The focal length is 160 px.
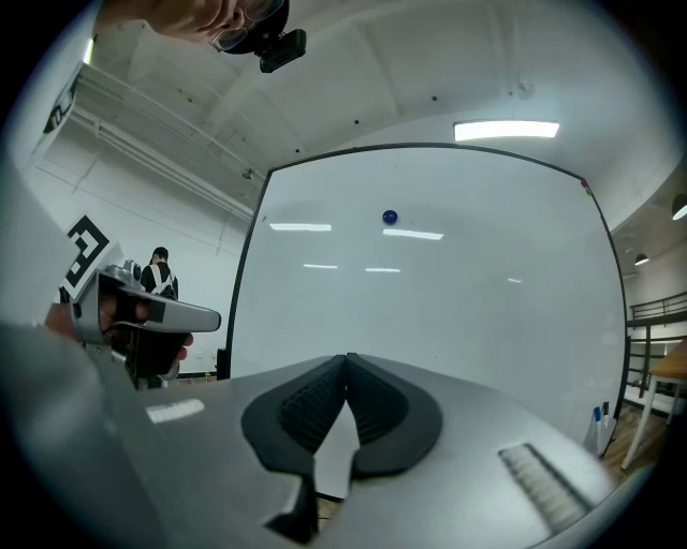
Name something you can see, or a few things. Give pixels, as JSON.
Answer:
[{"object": "person", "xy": [160, 273]}]

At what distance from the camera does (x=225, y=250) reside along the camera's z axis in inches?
89.37

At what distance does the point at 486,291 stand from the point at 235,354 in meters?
0.54

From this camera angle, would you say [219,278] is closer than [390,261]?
No

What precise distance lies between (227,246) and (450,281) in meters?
2.95

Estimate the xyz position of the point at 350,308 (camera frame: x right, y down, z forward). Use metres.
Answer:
(0.011, 0.060, 0.285)

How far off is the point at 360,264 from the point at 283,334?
205mm

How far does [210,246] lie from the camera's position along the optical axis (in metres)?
2.08

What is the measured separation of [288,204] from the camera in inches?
15.48

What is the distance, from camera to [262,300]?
1.107ft

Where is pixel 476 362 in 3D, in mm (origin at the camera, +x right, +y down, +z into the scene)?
(219, 147, 206)

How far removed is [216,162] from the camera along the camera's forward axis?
1724mm

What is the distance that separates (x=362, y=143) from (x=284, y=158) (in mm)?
1249

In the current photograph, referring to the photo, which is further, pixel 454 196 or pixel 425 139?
pixel 425 139

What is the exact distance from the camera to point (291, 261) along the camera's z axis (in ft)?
1.13

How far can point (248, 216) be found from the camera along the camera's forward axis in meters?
2.24

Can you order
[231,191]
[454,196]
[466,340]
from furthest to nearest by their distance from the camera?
[231,191] → [454,196] → [466,340]

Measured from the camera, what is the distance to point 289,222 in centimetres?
37.5
